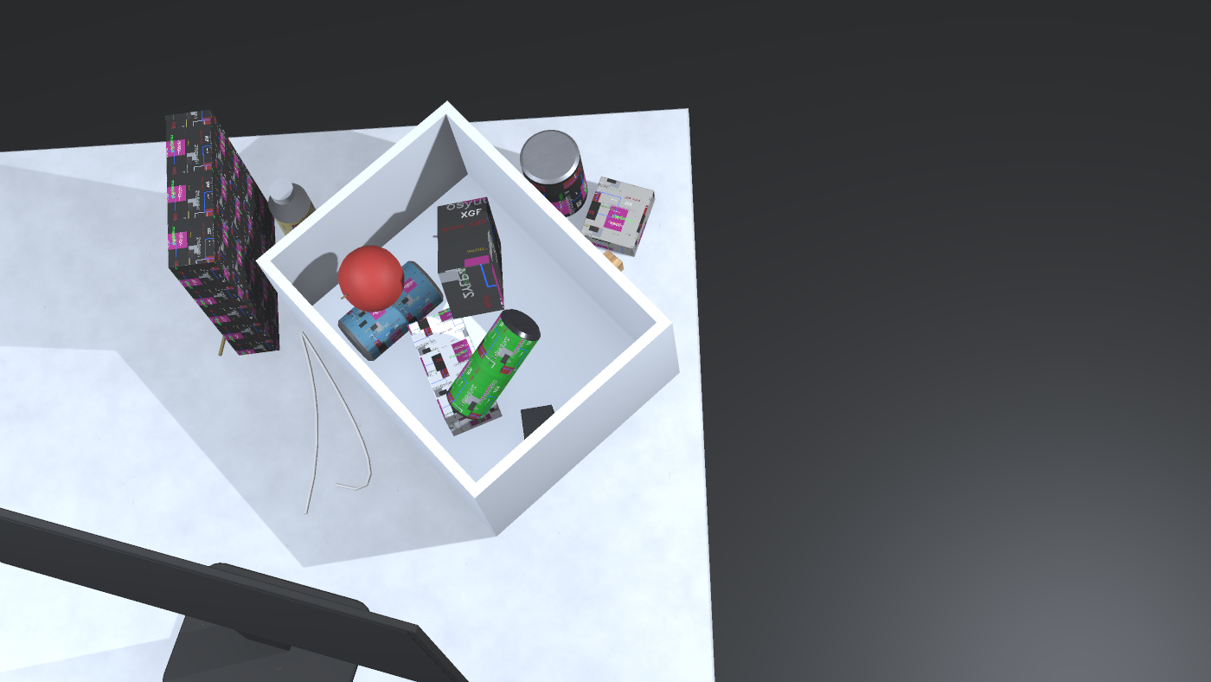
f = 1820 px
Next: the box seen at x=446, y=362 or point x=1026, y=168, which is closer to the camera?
the box seen at x=446, y=362

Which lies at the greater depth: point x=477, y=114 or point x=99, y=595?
point x=477, y=114

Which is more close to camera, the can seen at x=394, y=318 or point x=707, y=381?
the can seen at x=394, y=318

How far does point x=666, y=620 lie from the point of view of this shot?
approximately 2.13m

